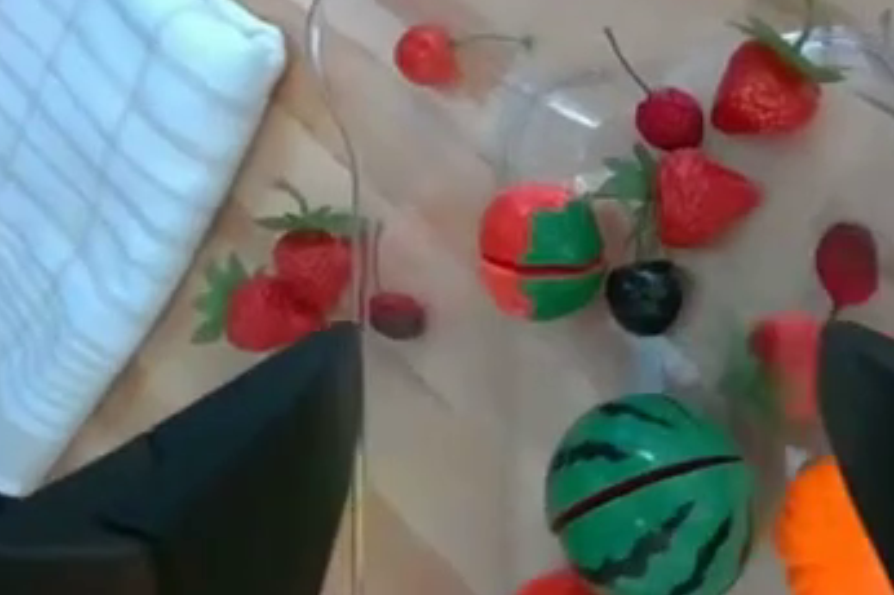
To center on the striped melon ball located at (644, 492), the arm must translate right.
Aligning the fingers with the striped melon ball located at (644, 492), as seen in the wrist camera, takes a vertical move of 96mm down.
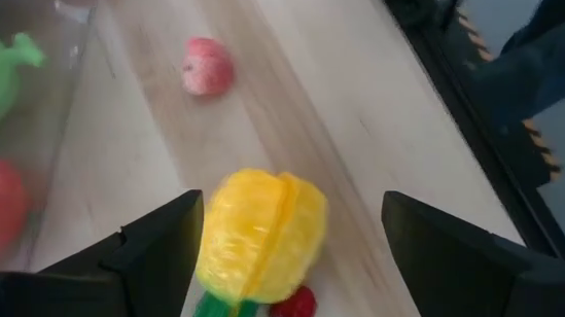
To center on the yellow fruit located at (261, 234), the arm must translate left.
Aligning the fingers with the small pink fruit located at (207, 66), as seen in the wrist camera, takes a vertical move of 37mm up.
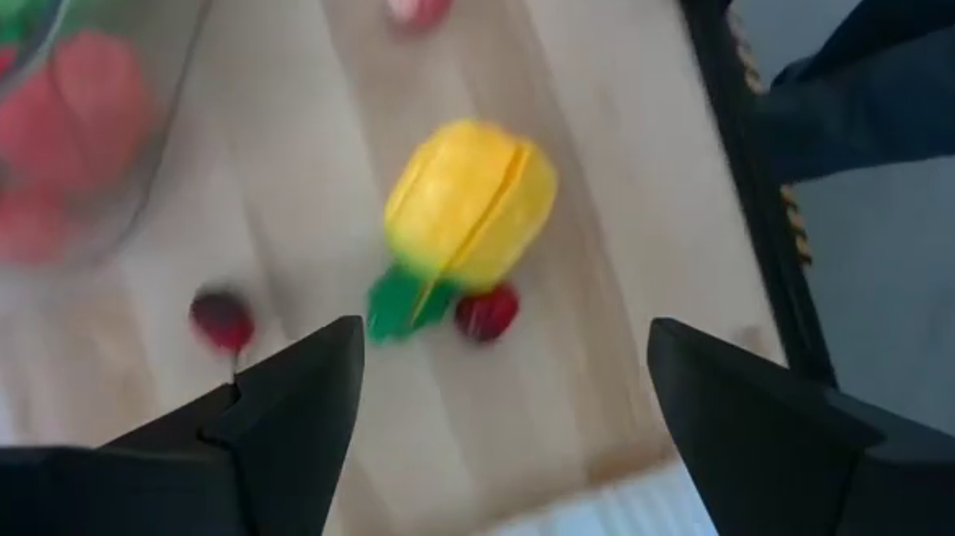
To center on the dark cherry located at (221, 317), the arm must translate left.
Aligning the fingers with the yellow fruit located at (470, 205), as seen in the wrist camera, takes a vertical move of 14mm up.
